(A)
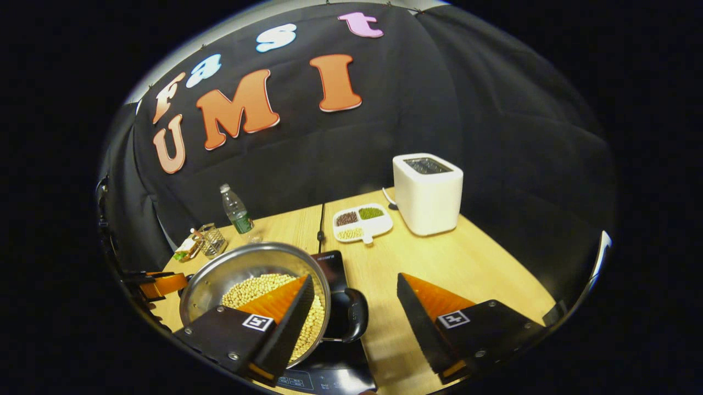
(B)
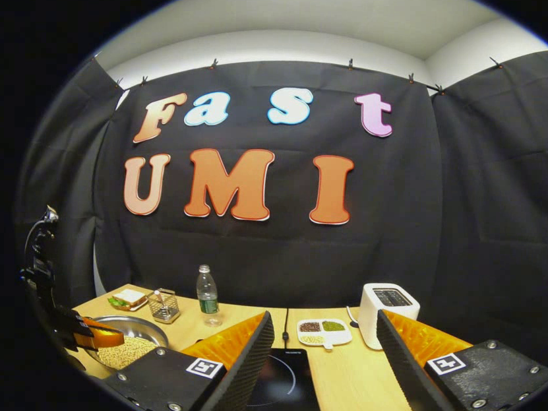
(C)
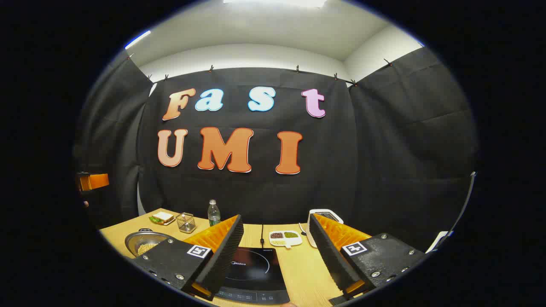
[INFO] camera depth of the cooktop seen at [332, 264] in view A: 312 mm
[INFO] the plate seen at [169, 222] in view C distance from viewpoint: 525 mm
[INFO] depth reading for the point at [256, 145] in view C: 896 mm
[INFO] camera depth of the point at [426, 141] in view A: 694 mm
